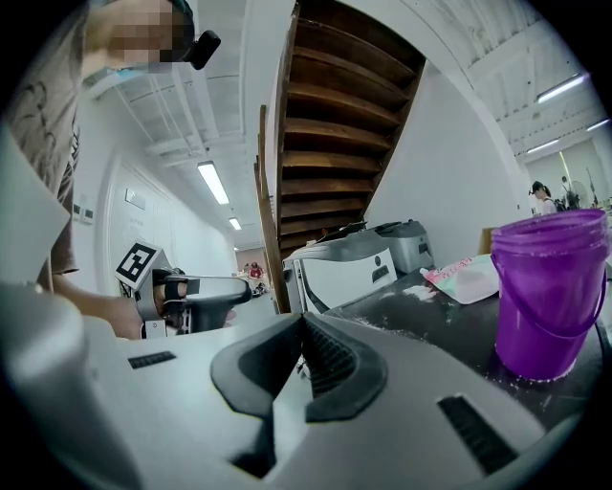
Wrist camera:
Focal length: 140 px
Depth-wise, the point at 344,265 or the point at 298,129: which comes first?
the point at 344,265
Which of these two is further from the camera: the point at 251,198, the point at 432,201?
the point at 251,198
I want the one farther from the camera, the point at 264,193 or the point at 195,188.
the point at 195,188
